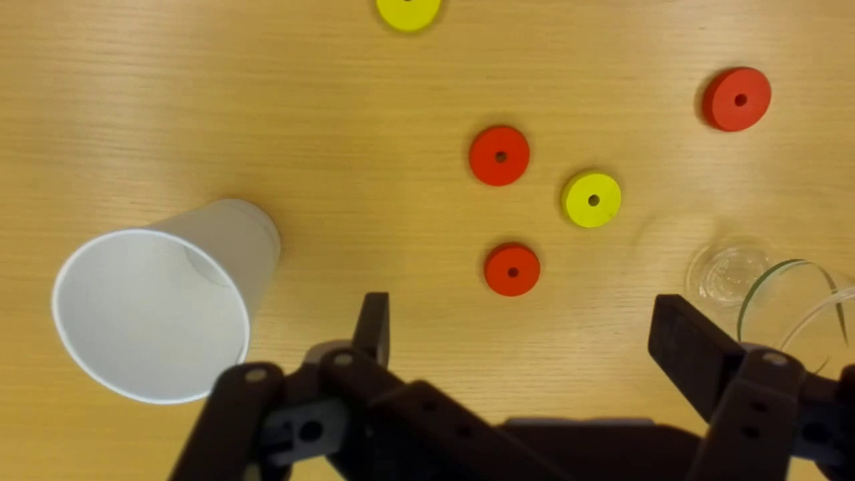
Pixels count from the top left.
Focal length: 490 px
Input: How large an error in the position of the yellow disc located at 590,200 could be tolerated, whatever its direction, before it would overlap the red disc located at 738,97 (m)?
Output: 0.06
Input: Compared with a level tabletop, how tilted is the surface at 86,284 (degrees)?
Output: 67
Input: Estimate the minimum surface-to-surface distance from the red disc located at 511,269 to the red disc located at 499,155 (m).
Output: 0.04
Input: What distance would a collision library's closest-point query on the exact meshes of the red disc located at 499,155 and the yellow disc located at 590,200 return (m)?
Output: 0.03
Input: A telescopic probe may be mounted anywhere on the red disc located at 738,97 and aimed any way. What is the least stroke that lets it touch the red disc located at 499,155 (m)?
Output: 0.11
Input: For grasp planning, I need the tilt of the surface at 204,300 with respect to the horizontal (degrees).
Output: 86
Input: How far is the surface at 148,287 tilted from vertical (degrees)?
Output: 2
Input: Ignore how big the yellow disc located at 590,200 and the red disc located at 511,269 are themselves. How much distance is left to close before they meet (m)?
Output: 0.03
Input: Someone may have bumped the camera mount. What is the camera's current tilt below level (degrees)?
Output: 70
